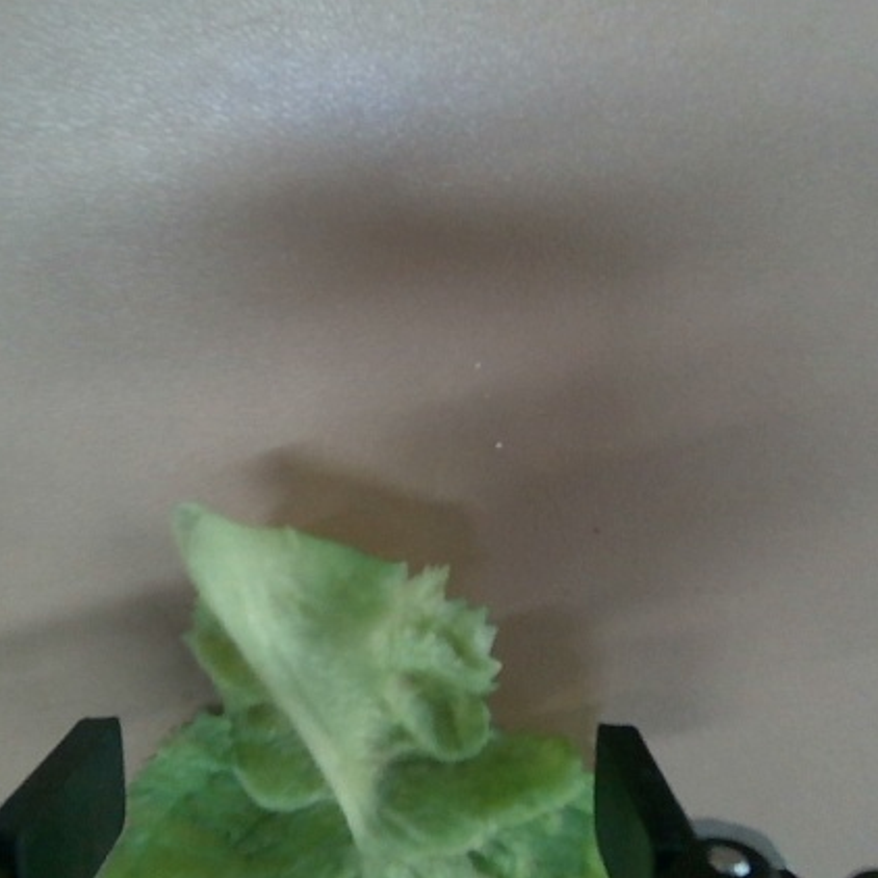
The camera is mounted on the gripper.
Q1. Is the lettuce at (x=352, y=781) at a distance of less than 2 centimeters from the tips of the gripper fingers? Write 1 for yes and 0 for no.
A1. 1

